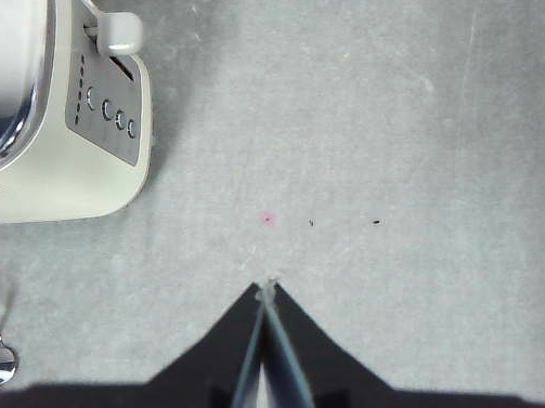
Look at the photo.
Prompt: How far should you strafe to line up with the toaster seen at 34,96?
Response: Left 122 mm

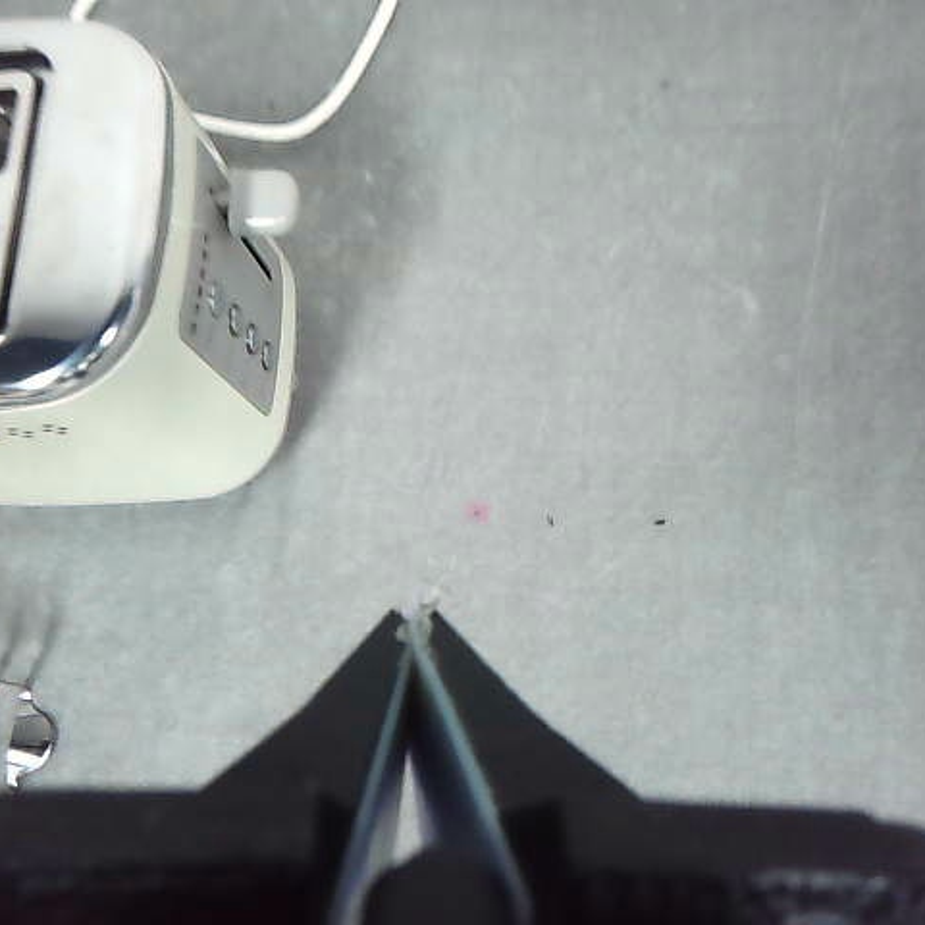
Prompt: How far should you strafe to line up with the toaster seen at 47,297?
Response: Left 127 mm

